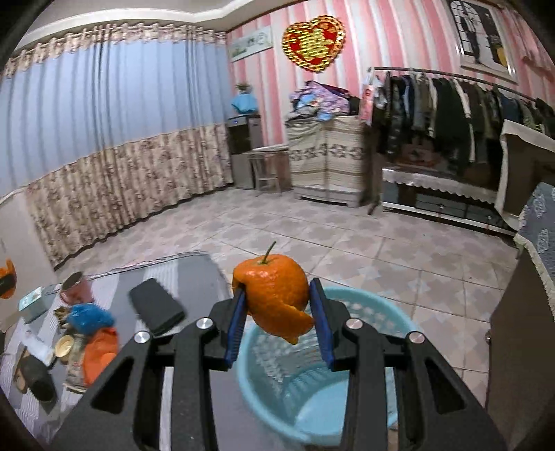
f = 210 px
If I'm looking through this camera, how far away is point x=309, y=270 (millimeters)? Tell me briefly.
Its depth is about 1206 mm.
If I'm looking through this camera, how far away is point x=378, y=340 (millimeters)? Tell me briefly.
Its depth is about 61 mm.
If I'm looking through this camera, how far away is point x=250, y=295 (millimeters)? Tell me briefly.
Its depth is about 105 mm.
